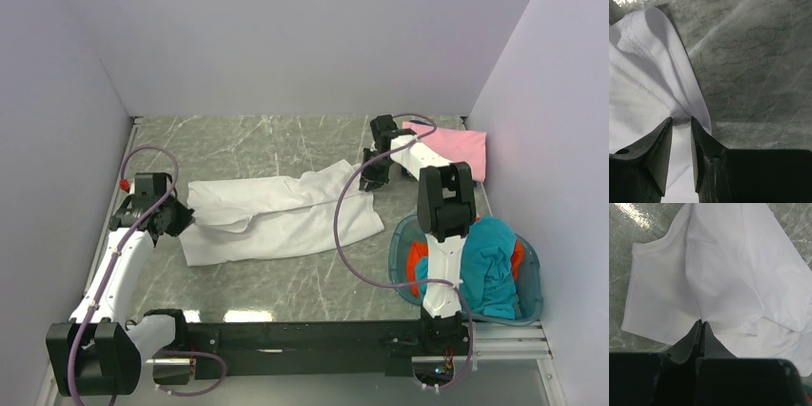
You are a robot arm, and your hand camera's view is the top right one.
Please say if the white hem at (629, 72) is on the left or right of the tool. left
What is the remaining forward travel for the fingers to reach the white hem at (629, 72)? approximately 0.5 inches
